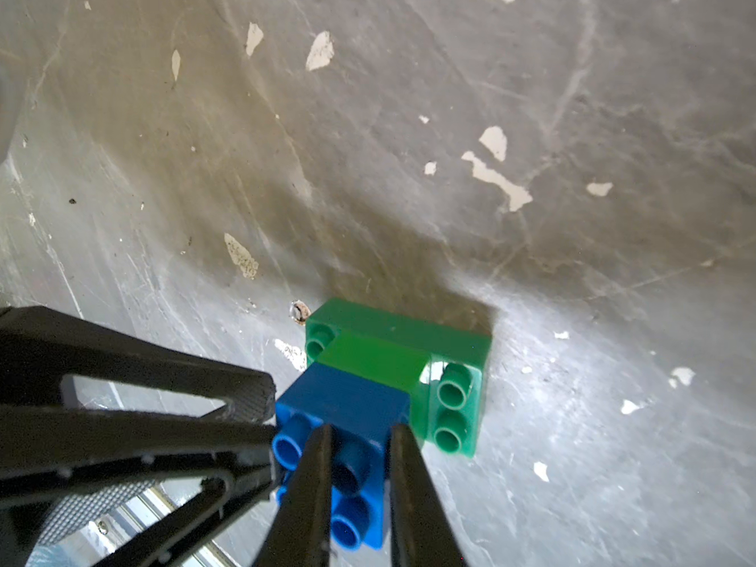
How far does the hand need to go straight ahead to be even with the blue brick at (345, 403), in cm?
0.5 cm
